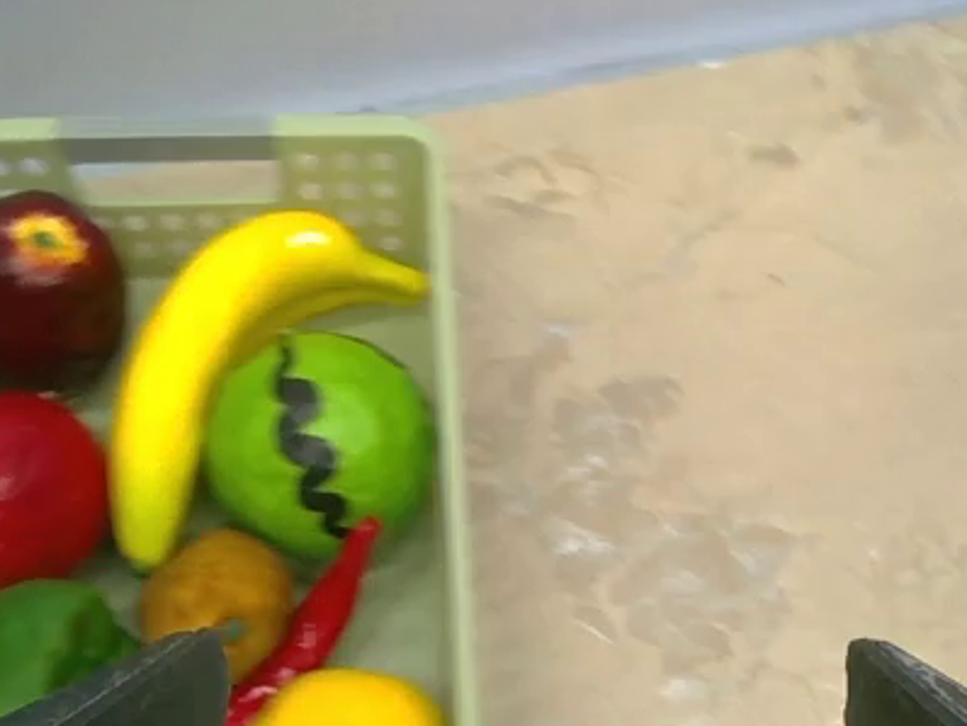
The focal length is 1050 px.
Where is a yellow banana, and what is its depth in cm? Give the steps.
Location: (285, 268)
Opposite edges: (109, 477), (350, 234)
Size in the image = sqrt((350 - 109)**2 + (477 - 234)**2) = 342 px
Actual size ~ 13.1 cm
Distance from the camera = focal length * actual size / size in the image = 1050 * 13.1 / 342 = 40.2 cm
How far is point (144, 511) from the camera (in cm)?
35.4
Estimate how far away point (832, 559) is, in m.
0.44
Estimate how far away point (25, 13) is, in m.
0.43
